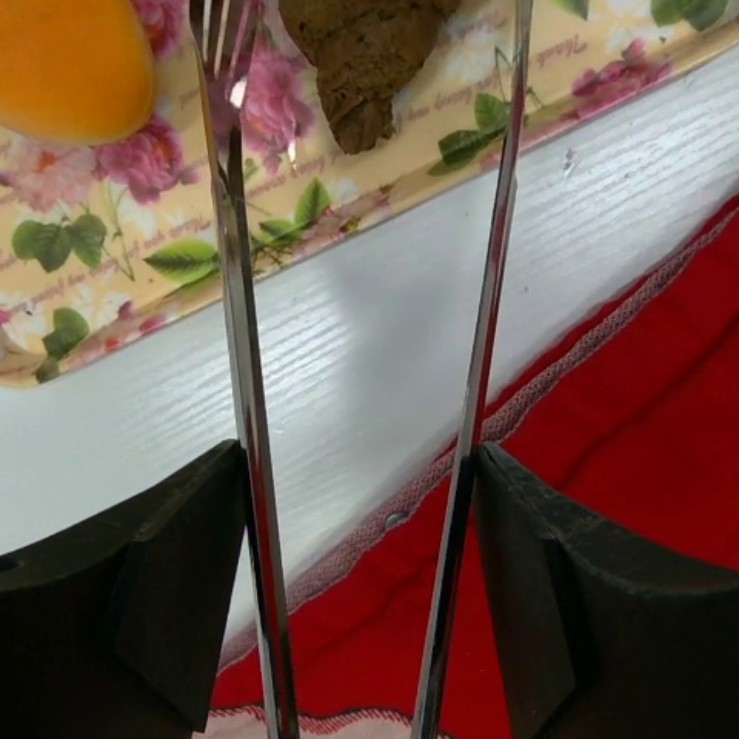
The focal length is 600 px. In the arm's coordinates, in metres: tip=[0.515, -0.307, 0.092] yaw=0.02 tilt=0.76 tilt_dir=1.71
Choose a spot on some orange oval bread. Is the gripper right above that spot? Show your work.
Orange oval bread: pixel (57, 70)
Going straight down, the gripper lands at: (388, 397)
Error right in the picture ≈ -0.087 m
Error up in the picture ≈ 0.099 m
Picture right, in the arm's axes = (cos(yaw), sin(yaw)) = (cos(0.02), sin(0.02)) = (1.000, 0.020)
Picture up, in the arm's axes = (-sin(yaw), cos(yaw)) = (-0.020, 1.000)
Move = error right × picture right + error up × picture up = -0.087 × (1.000, 0.020) + 0.099 × (-0.020, 1.000) = (-0.089, 0.097) m
New position = tip + move = (0.515, -0.307) + (-0.089, 0.097) = (0.426, -0.210) m
Distance to move = √((-0.089)² + 0.097²) = 0.132 m
Lined up (within 0.02 m)? 0.132 ≥ 0.02, so no
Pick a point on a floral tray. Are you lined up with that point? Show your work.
Floral tray: pixel (50, 254)
Going straight down, the gripper lands at: (388, 397)
Error right in the picture ≈ -0.123 m
Error up in the picture ≈ 0.051 m
Picture right, in the arm's axes = (cos(yaw), sin(yaw)) = (cos(0.02), sin(0.02)) = (1.000, 0.020)
Picture up, in the arm's axes = (-sin(yaw), cos(yaw)) = (-0.020, 1.000)
Move = error right × picture right + error up × picture up = -0.123 × (1.000, 0.020) + 0.051 × (-0.020, 1.000) = (-0.124, 0.049) m
New position = tip + move = (0.515, -0.307) + (-0.124, 0.049) = (0.391, -0.258) m
Distance to move = √((-0.124)² + 0.049²) = 0.133 m
Lined up (within 0.02 m)? 0.133 ≥ 0.02, so no
